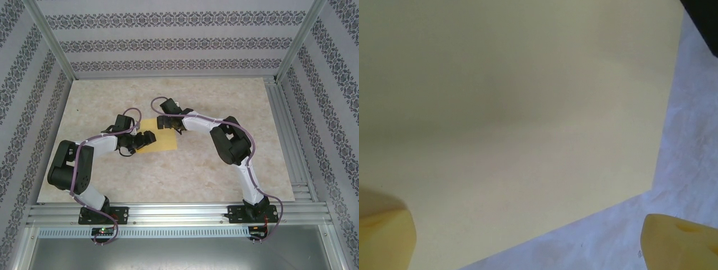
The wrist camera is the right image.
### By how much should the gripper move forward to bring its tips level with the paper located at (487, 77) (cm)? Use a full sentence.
The axial distance from the jaws to the paper located at (487, 77) is 2.7 cm.

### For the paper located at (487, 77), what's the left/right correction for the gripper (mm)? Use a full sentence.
The TCP must translate sideways to align with the paper located at (487, 77), by 14 mm to the left.

